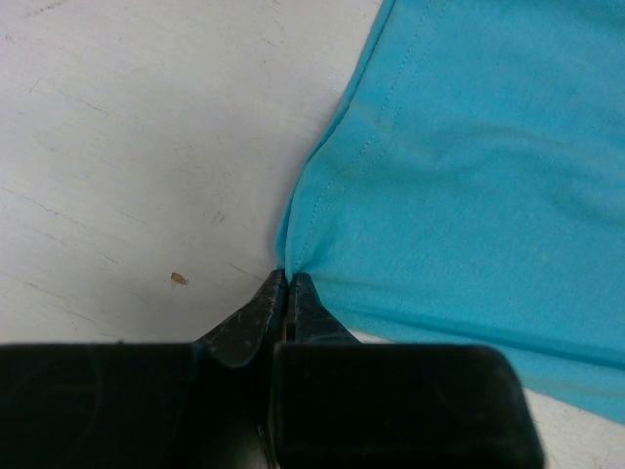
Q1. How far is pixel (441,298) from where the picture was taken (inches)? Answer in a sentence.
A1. Relative to the camera, pixel (441,298) sits at a depth of 6.0 in.

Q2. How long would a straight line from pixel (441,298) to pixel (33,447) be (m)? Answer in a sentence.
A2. The actual distance between pixel (441,298) and pixel (33,447) is close to 0.144 m.

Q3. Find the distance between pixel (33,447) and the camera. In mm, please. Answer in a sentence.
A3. The distance between the lens and pixel (33,447) is 30 mm.

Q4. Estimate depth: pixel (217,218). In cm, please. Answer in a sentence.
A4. From where the picture was taken, pixel (217,218) is about 14.7 cm away.

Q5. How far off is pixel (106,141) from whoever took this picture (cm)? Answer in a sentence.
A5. The distance from the camera to pixel (106,141) is 14.3 cm.

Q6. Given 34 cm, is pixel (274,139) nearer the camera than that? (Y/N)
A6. Y

